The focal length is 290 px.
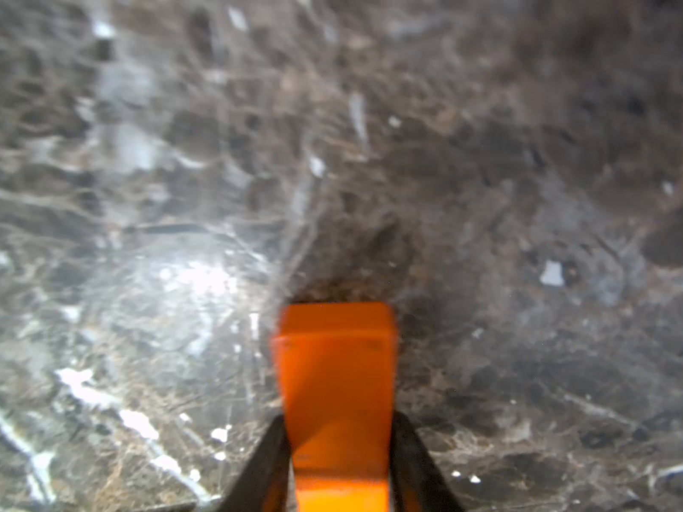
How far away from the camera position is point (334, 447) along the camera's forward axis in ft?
0.260

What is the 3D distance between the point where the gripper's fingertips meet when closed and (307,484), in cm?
1.8

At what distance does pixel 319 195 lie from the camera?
0.230 ft

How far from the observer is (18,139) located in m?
0.066

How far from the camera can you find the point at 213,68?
0.199 ft

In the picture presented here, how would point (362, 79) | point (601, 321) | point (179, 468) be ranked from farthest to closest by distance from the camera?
point (179, 468)
point (601, 321)
point (362, 79)

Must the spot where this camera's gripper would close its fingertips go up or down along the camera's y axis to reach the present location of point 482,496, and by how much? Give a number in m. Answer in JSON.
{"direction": "down", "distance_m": 0.035}

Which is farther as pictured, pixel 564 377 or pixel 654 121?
pixel 564 377

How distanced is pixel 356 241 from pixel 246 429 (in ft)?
0.242

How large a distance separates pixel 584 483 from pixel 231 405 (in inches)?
5.20

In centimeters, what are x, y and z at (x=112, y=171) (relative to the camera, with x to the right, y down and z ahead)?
(-5.5, -1.9, 6.8)

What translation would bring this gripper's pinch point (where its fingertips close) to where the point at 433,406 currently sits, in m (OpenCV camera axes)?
(0.031, -0.006, 0.000)

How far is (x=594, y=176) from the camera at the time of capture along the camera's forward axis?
0.225ft

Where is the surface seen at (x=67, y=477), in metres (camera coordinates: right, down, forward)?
(-0.108, 0.081, 0.109)

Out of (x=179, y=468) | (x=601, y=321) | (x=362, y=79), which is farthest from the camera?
(x=179, y=468)

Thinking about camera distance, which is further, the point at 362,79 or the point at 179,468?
the point at 179,468

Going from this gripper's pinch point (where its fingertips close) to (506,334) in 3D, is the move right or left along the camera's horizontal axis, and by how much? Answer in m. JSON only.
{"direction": "right", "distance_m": 0.049}

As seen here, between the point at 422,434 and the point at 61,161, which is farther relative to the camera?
the point at 422,434

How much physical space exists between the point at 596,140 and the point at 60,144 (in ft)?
0.402

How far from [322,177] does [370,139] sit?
0.014 metres

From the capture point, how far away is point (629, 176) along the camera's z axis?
0.068 metres

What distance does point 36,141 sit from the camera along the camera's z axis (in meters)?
0.066

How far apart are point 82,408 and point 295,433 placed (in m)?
0.079

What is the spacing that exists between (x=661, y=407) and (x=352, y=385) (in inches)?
4.08

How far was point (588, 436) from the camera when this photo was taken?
9.9cm

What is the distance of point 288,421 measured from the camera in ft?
0.250

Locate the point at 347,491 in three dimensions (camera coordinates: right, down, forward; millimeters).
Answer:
(2, 65, 84)
